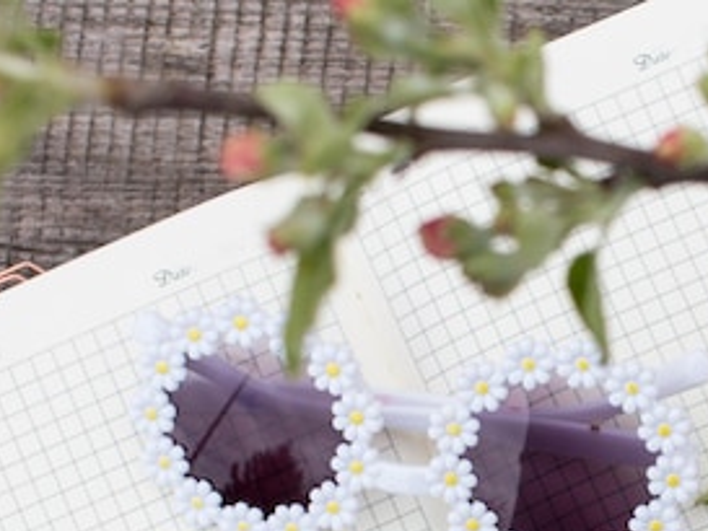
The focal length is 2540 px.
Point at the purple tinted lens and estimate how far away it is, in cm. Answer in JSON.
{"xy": [561, 467], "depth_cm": 66.7}
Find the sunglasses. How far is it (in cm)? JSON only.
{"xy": [488, 462], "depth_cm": 66.2}
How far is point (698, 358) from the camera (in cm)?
65.4
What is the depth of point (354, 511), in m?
0.66
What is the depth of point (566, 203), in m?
0.47
